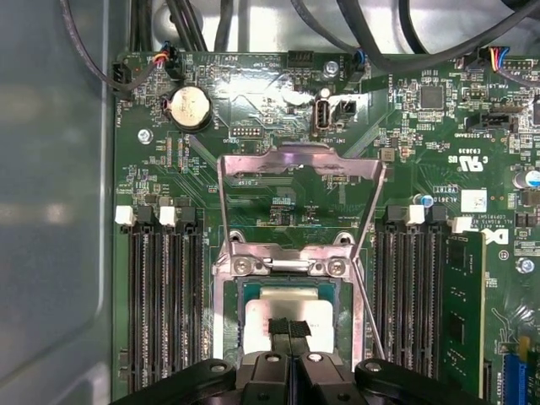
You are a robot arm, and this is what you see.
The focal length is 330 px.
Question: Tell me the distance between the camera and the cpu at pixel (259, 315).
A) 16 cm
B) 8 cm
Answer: A)

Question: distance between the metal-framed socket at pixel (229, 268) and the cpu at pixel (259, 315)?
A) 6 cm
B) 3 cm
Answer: B)

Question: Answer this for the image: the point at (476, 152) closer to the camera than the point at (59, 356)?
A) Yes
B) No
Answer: B)

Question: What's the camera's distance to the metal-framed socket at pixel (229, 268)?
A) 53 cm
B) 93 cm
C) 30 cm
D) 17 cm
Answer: D)

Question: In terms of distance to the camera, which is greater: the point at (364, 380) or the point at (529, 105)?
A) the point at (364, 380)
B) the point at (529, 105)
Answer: B)

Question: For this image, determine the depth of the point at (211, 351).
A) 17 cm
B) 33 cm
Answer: A)

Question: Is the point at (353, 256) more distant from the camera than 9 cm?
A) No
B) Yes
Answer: B)

